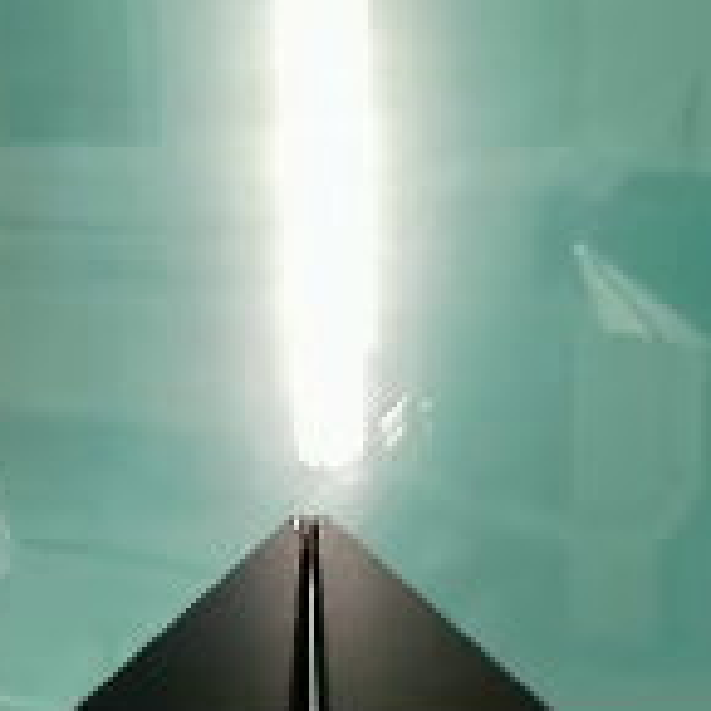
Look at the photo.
- Where along the depth axis is point (590,262), counting from the camera? (in millimeters) Return JSON.
- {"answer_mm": 277}
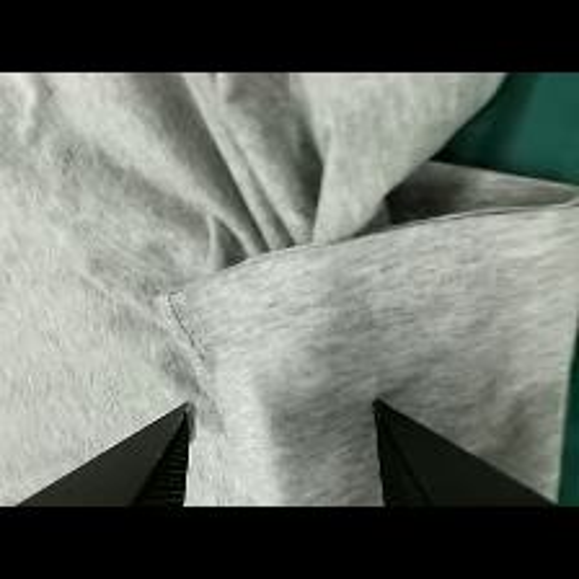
- Where along the depth axis is point (378,432), counting from the camera? (in millimeters) Return JSON.
- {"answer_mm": 188}
